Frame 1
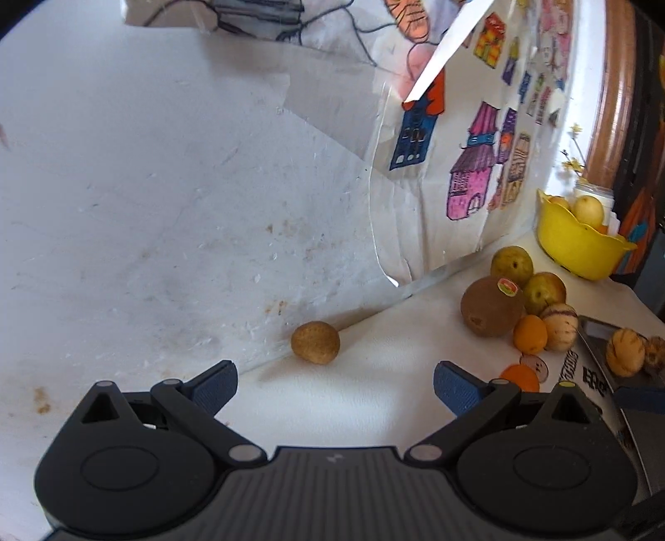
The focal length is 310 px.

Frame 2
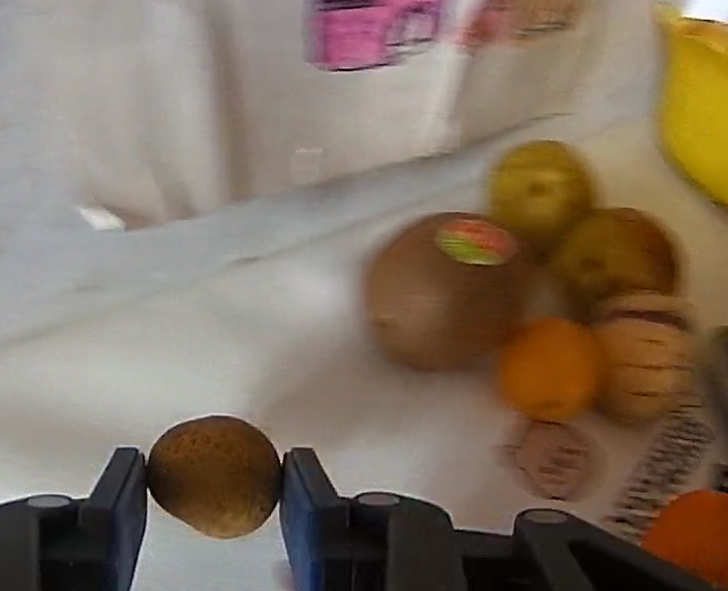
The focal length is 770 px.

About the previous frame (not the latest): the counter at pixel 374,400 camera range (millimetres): 177
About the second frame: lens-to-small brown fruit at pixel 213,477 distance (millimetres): 144
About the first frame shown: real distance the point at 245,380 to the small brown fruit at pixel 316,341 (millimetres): 48
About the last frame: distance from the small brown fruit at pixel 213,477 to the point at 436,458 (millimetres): 103
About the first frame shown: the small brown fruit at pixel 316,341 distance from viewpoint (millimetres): 179
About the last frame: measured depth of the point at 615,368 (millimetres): 254
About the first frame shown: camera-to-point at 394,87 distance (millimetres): 142
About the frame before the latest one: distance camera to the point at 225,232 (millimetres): 129
